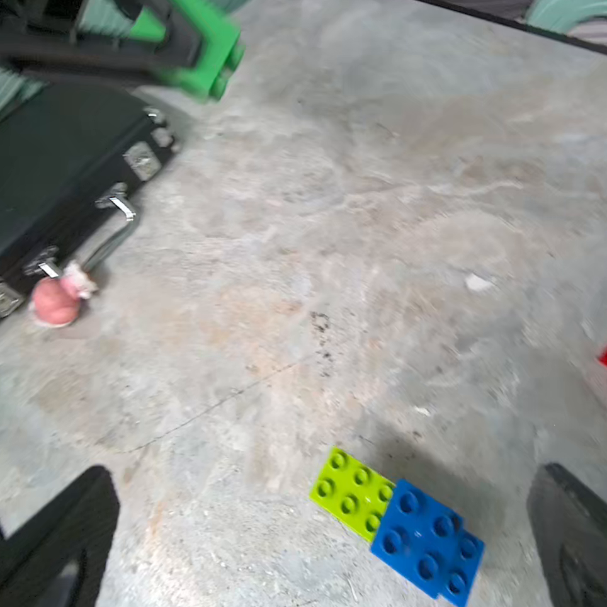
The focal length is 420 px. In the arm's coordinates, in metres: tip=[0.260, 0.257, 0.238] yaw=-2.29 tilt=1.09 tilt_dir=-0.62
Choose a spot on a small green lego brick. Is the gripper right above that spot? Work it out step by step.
Small green lego brick: at (349, 491)
Going straight down, the gripper lands at: (372, 537)
Offset right in the picture ≈ -0.012 m
Offset up in the picture ≈ 0.021 m
Picture right, in the arm's axes = (cos(yaw), sin(yaw)) = (cos(-2.29), sin(-2.29)) = (-0.659, -0.752)
Picture up, in the arm's axes = (-sin(yaw), cos(yaw)) = (0.752, -0.659)
Move = offset right * picture right + offset up * picture up = -0.012 * (-0.659, -0.752) + 0.021 * (0.752, -0.659) = (0.024, -0.005) m
New position = tip + move = (0.260, 0.257) + (0.024, -0.005) = (0.284, 0.252) m
Distance to move = sqrt(0.024^2 + (-0.005)^2) = 0.025 m
Lined up (within 0.02 m)? 0.025 >= 0.02, so no
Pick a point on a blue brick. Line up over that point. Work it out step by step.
Blue brick: at (425, 546)
Going straight down, the gripper lands at: (372, 537)
Offset right in the picture ≈ 0.026 m
Offset up in the picture ≈ -0.005 m
Picture right, in the arm's axes = (cos(yaw), sin(yaw)) = (cos(-2.29), sin(-2.29)) = (-0.659, -0.752)
Picture up, in the arm's axes = (-sin(yaw), cos(yaw)) = (0.752, -0.659)
Move = offset right * picture right + offset up * picture up = 0.026 * (-0.659, -0.752) + (-0.005) * (0.752, -0.659) = (-0.021, -0.016) m
New position = tip + move = (0.260, 0.257) + (-0.021, -0.016) = (0.239, 0.241) m
Distance to move = sqrt((-0.021)^2 + (-0.016)^2) = 0.026 m
Already lined up (within 0.02 m)? 0.026 >= 0.02, so no
